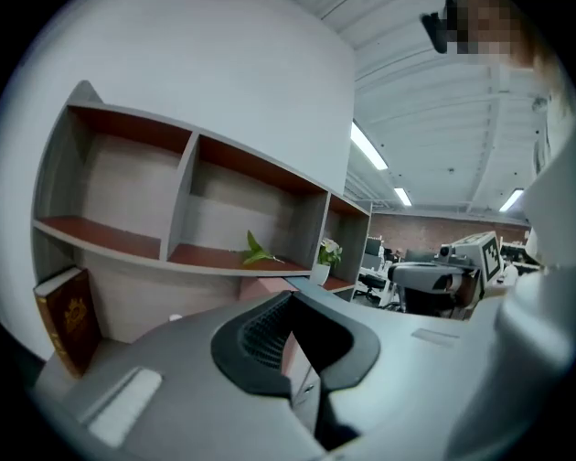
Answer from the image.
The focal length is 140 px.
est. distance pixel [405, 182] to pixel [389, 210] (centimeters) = 164
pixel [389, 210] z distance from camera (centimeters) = 415
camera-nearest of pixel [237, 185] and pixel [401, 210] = pixel [237, 185]
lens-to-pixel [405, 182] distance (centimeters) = 271
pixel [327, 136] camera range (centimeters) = 50
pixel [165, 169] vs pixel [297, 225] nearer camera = pixel [165, 169]
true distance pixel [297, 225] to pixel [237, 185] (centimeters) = 20
